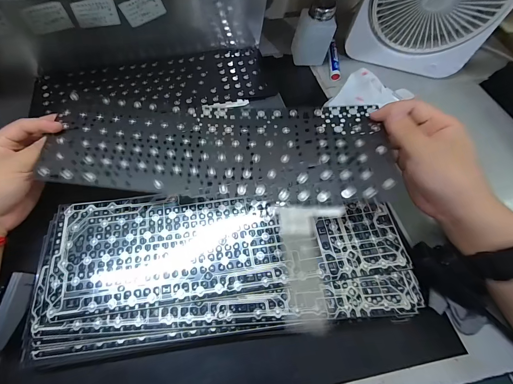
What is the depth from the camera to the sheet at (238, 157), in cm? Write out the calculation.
Edge pixels: (39, 154), (395, 154)
Real size across the view ≈ 39.9 cm
Size in pixels = 395 − 39 = 356 px
Focal length ≈ 270 px
Distance from the camera = focal length × real size ÷ size in pixels = 270 × 39.9 ÷ 356 = 30.3 cm
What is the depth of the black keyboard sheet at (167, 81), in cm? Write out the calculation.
Edge pixels: (31, 103), (264, 72)
Real size across the view ≈ 39.6 cm
Size in pixels = √((264 − 31)² + (103 − 72)²) = 235 px
Distance from the camera = focal length × real size ÷ size in pixels = 270 × 39.6 ÷ 235 = 45.5 cm
